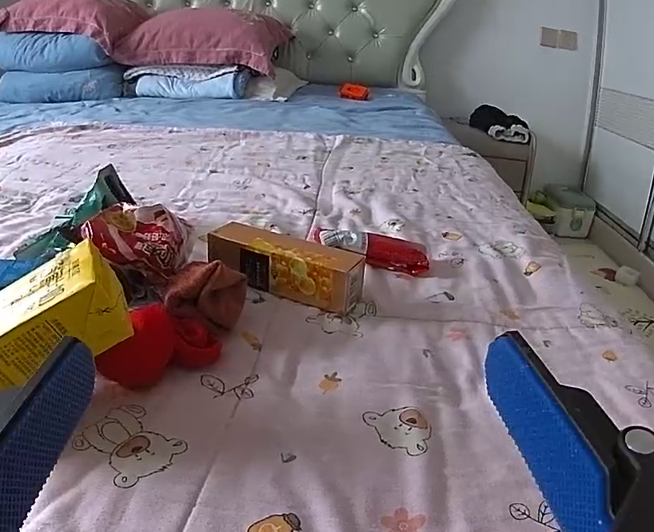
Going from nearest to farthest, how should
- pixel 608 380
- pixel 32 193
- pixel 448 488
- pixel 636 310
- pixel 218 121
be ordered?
pixel 448 488, pixel 608 380, pixel 32 193, pixel 218 121, pixel 636 310

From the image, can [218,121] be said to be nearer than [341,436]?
No

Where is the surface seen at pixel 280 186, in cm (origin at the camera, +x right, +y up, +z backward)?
(-6.1, 10.3, -63.3)

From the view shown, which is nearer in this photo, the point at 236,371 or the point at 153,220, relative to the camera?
the point at 236,371

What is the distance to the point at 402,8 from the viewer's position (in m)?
1.87

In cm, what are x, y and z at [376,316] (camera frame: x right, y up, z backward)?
(3.7, -3.7, -36.1)

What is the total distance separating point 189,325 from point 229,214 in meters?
0.26

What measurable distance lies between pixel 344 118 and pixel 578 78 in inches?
56.91

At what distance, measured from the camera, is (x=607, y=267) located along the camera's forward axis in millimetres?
1772

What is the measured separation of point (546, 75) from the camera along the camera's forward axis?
2.04m

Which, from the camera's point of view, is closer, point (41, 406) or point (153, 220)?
point (41, 406)

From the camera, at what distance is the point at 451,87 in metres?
2.09

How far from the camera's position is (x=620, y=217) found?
1.84 m

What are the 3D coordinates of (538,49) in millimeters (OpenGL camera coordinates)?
(1017, 977, -1993)

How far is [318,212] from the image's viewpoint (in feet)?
1.88

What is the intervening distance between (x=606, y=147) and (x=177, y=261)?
2191 mm

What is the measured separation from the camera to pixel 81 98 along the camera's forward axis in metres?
1.59

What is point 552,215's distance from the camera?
204.0cm

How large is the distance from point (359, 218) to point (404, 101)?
50.27 inches

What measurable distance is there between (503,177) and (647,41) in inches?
34.20

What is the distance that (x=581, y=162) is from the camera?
217.6 centimetres

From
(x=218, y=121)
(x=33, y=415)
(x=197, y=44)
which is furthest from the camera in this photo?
(x=197, y=44)

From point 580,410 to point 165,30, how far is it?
1.85m
